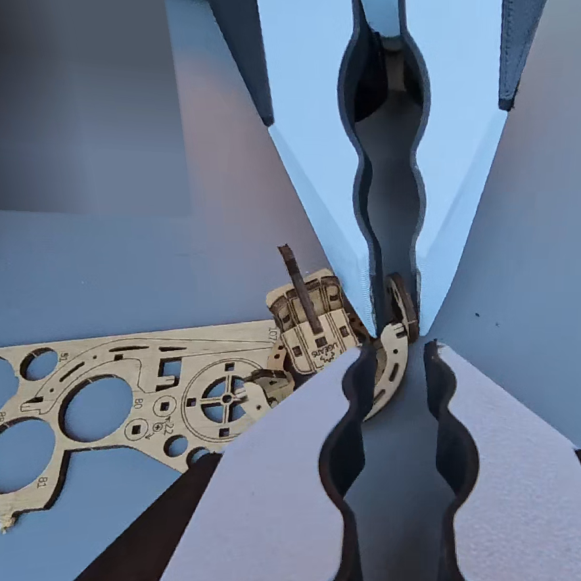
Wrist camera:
> For this image, determine the depth of the spot at (547, 243).
0.183m
> Looking from the camera, how much further away is the spot at (173, 382) than the spot at (342, 156)?
0.036m
> What's the z-distance of the disc at (399, 298) from the camera?
0.156m
> Compared with the model at (316, 328), is the spot at (211, 112) farther from the camera?
yes
> Is it the case that the spot at (128, 305) is closer to the camera than the spot at (290, 152)?
no
> Compute the depth of the spot at (444, 89) in camera coordinates.
0.146m
> How far apart are the model at (316, 328) and the disc at (399, 298) in real space, point to point?
0.026m
